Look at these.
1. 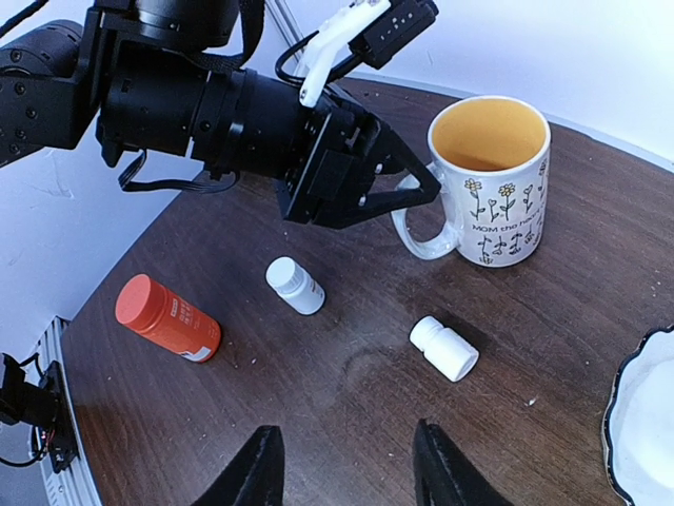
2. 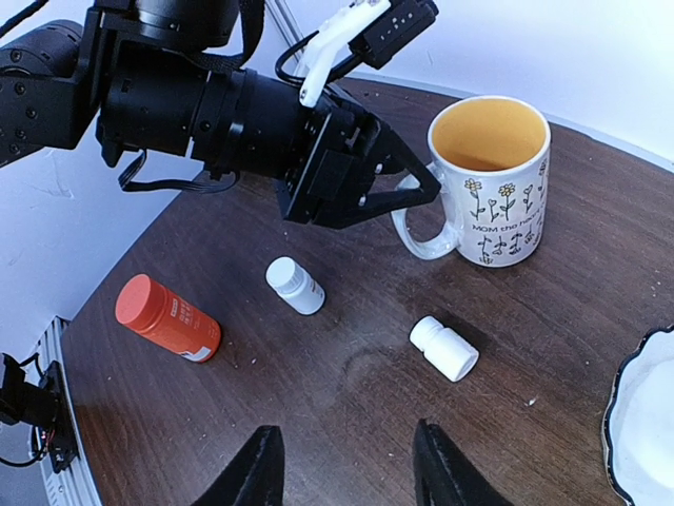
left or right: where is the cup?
right

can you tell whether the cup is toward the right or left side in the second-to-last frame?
right

